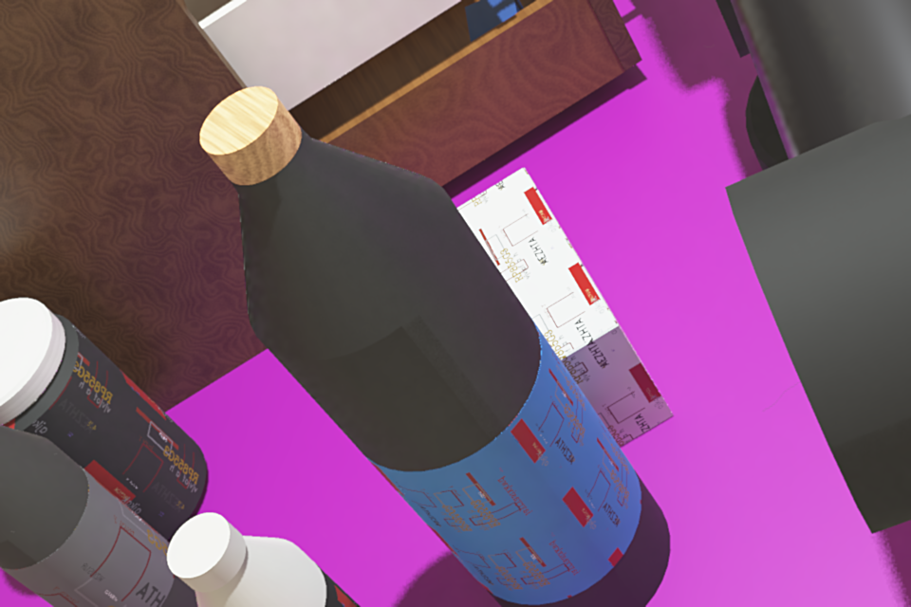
In the depth comparison of the bottle @ (433, 366) and the spot at pixel (103, 520), the closer one is the bottle @ (433, 366).
From where the picture was taken, the spot at pixel (703, 439) is about 73 cm away.
Looking through the camera, the spot at pixel (630, 31) is about 94 cm away.
The distance from the camera to the spot at pixel (492, 509) comes out to 61 cm.
The depth at the spot at pixel (663, 364) is 77 cm.
Relative to the camera, the spot at pixel (568, 558) sits at a depth of 65 cm.
